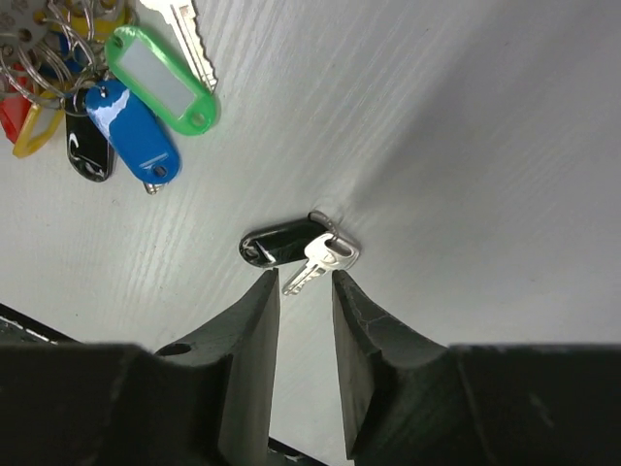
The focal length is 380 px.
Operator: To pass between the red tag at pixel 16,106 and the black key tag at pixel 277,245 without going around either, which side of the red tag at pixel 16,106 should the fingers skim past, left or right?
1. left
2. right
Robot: 2
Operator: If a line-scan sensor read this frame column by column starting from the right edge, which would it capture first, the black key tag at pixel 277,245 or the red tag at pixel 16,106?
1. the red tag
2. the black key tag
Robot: 2
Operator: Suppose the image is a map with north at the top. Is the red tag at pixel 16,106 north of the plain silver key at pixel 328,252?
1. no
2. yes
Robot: 2
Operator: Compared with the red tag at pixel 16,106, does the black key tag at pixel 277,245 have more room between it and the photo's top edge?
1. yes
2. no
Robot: 1
